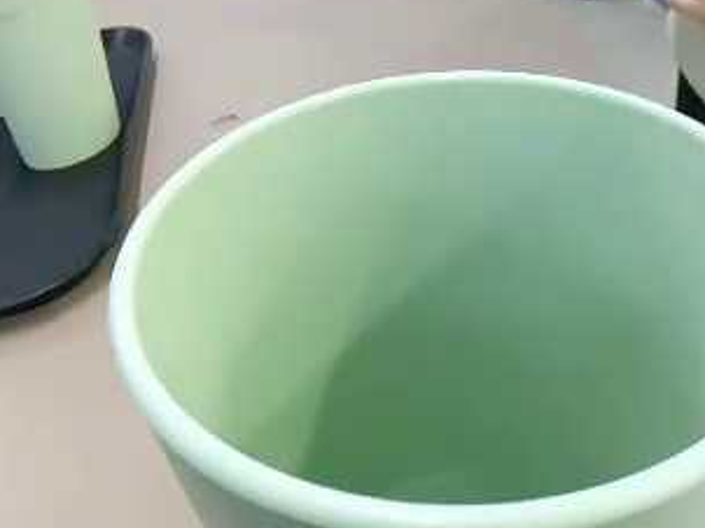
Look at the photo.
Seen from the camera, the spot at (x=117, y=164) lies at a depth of 49 cm.
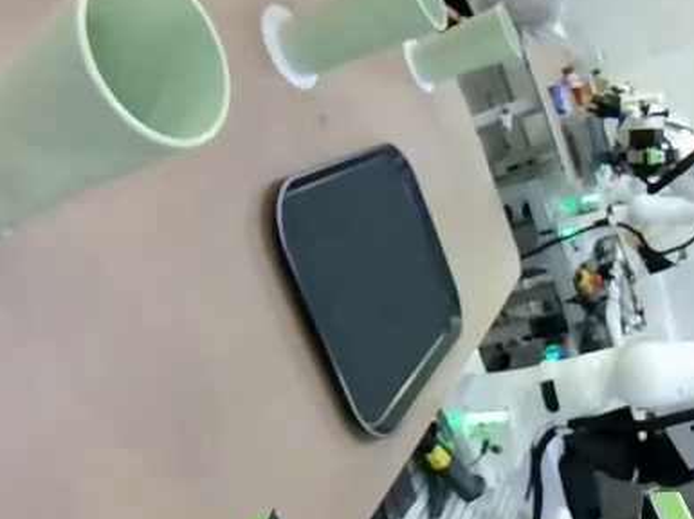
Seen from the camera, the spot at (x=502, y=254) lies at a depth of 113 cm.
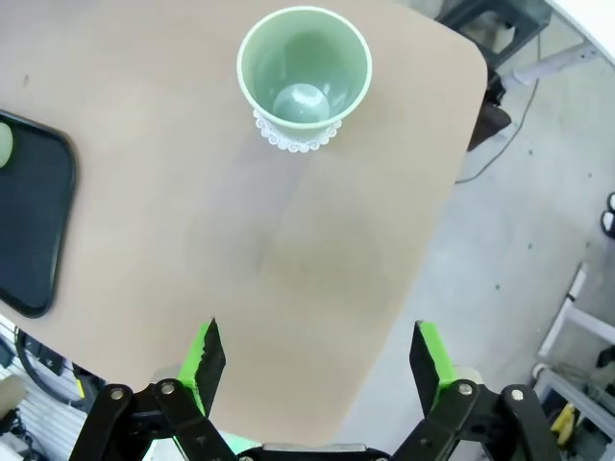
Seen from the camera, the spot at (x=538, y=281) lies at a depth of 131 cm.
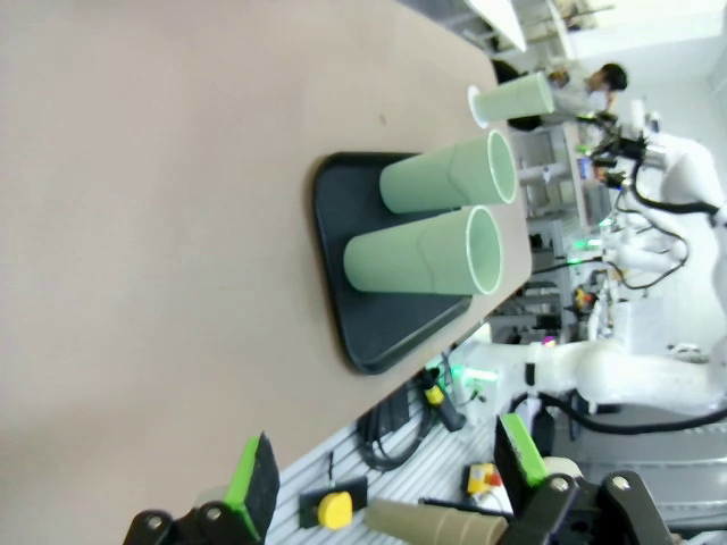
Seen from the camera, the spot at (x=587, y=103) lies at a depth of 211 cm.
